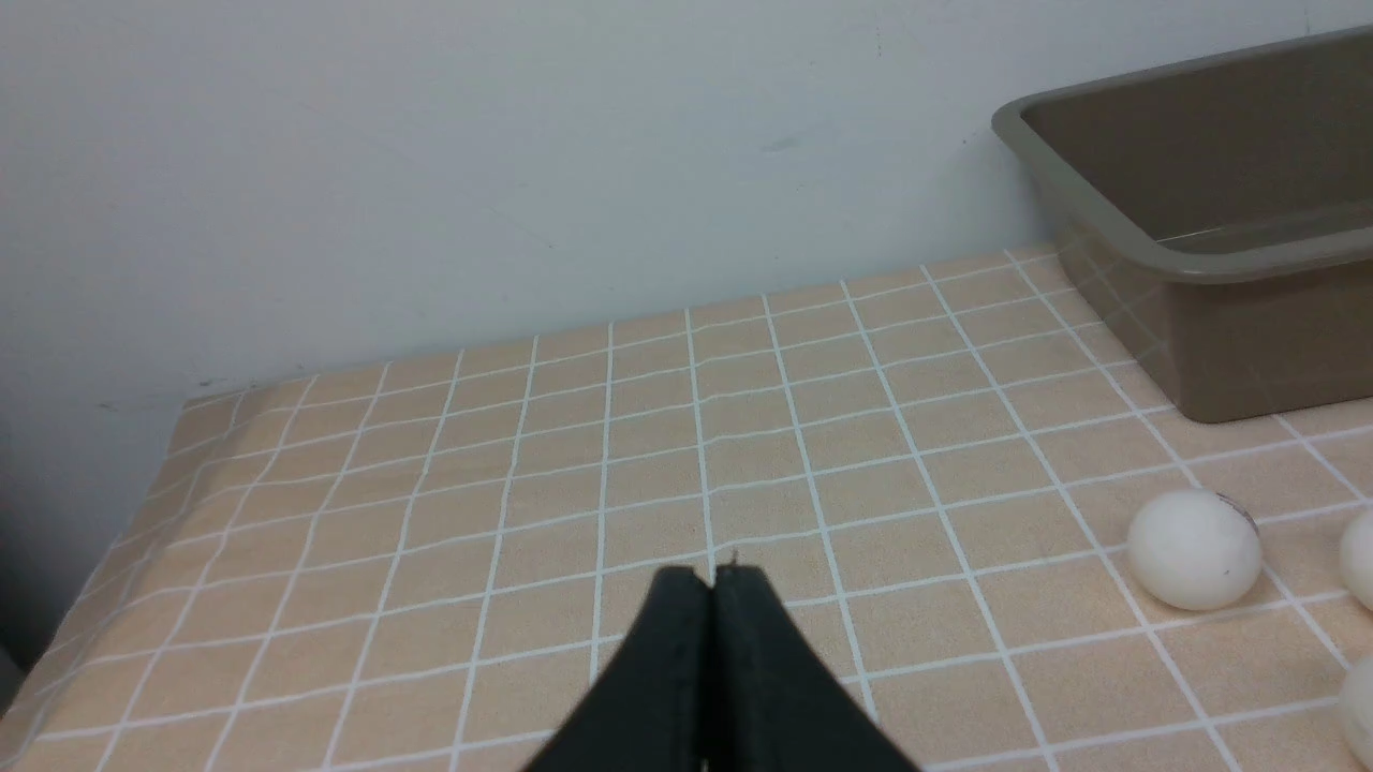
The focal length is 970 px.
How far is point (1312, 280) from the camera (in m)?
0.353
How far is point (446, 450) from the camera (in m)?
0.521
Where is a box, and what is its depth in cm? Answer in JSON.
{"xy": [1213, 257], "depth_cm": 34.8}
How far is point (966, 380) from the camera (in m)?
0.480
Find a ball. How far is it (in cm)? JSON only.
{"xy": [1192, 549], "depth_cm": 31.5}
